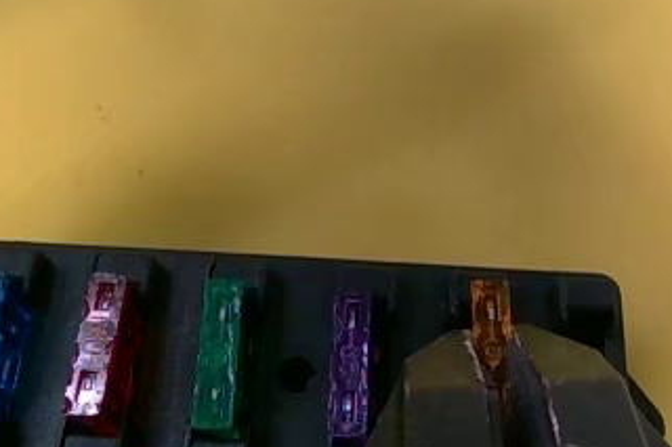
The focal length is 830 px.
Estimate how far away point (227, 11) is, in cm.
15.8
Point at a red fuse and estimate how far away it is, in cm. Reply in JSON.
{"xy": [97, 393], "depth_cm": 10.5}
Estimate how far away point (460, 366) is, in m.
0.090
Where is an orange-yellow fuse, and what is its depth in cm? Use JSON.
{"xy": [490, 296], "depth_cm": 11.4}
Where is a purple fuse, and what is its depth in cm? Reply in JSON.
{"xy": [349, 362], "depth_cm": 11.4}
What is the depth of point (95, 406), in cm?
10.4
